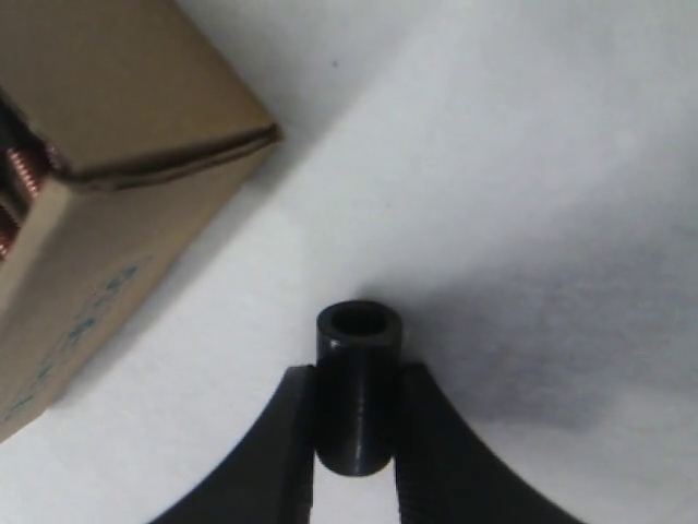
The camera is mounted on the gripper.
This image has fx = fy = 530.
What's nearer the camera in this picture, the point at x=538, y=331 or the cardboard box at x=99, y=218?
Looks like the cardboard box at x=99, y=218.
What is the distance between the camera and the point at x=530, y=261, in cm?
Somewhere near 10.0cm.
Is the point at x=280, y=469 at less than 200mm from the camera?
Yes
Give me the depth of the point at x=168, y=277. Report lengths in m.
Maybe 0.143m.
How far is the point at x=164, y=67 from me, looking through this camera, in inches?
I'd estimate 3.7in.
